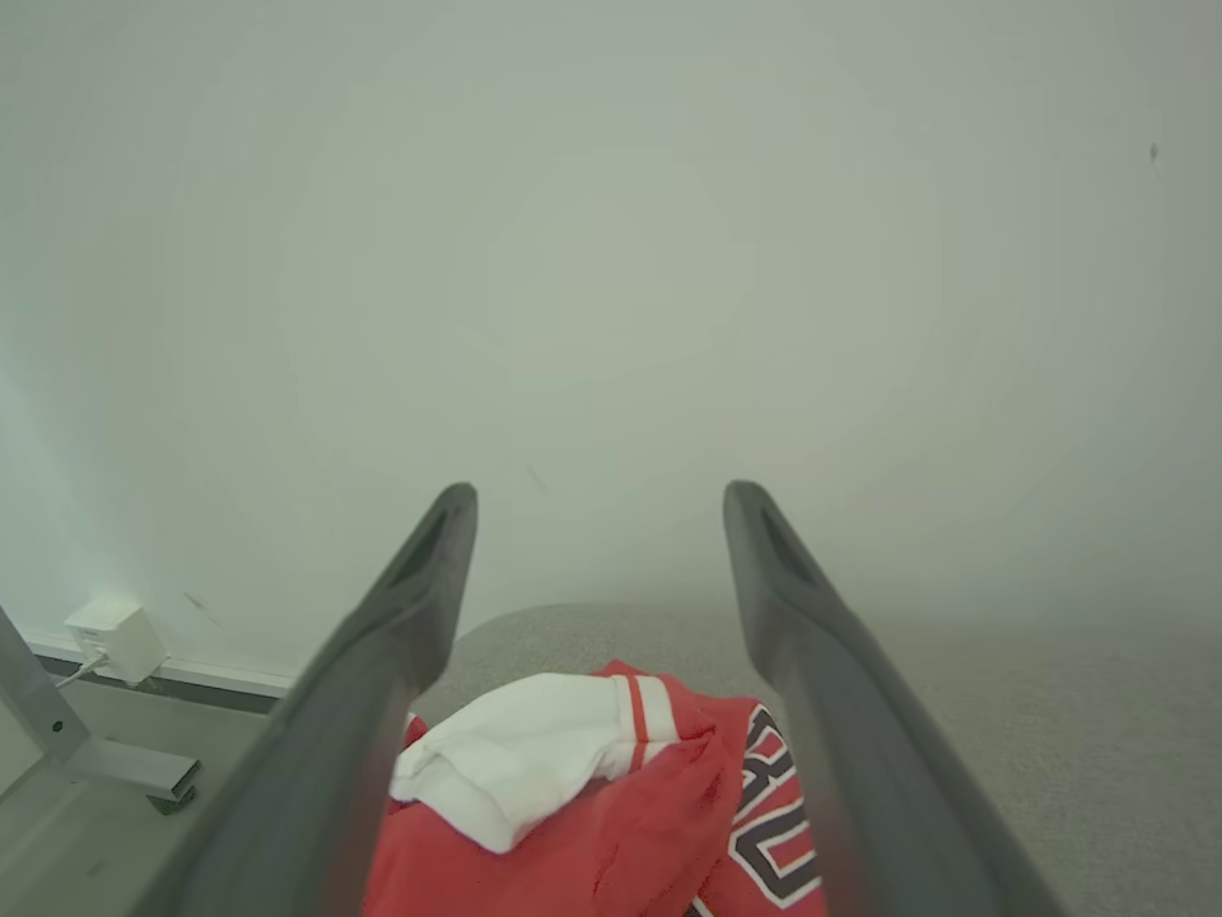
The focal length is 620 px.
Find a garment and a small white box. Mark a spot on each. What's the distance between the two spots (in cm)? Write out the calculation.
Garment: at (657, 800), depth ≈ 18.6 cm
Small white box: at (113, 632), depth ≈ 71.4 cm
Difference in the image plane ≈ 59.3 cm
Depth difference = 71.4 - 18.6 = 52.8 cm
Straight-line distance = √(difference in the image plane² + depth difference²) = √(59.3² + 52.8²) = 79.4 cm
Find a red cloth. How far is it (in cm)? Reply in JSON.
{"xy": [634, 855], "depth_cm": 17.6}
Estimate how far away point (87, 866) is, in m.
0.65
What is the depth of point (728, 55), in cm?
36.7
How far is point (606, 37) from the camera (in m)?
0.38
